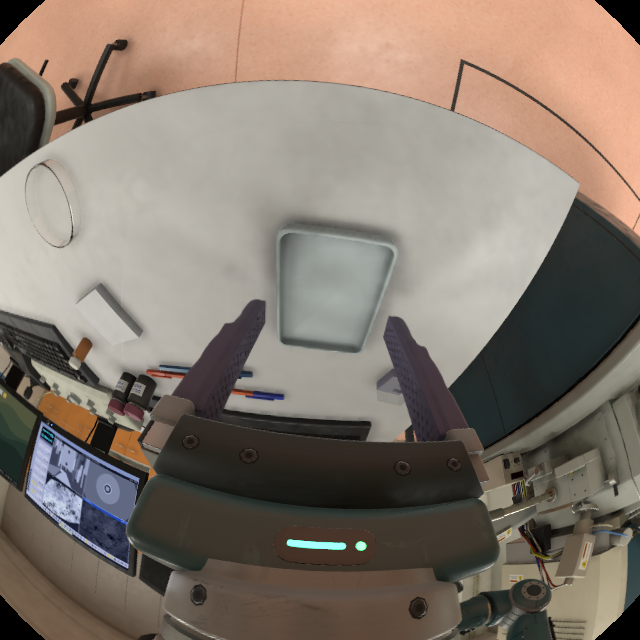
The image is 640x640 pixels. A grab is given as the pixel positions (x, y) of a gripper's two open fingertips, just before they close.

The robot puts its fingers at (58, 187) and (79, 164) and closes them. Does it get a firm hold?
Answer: Yes

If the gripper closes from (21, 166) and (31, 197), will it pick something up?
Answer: No

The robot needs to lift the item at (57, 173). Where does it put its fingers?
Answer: [[65, 228], [75, 250]]

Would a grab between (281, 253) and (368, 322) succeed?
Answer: No

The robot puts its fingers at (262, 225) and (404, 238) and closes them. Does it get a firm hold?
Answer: No

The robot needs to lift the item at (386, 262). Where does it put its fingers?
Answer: [[268, 287], [387, 303]]

